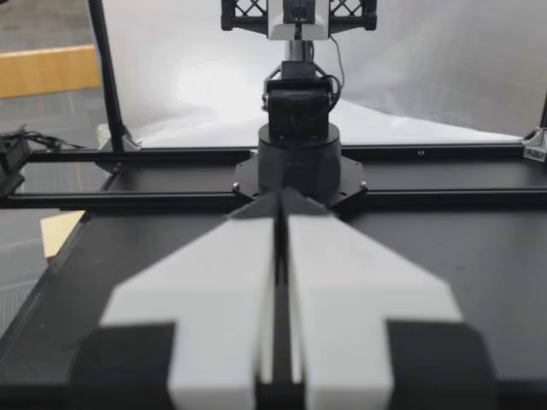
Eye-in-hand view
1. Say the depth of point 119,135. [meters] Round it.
0.84
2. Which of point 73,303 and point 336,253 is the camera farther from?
point 73,303
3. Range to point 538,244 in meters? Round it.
0.58
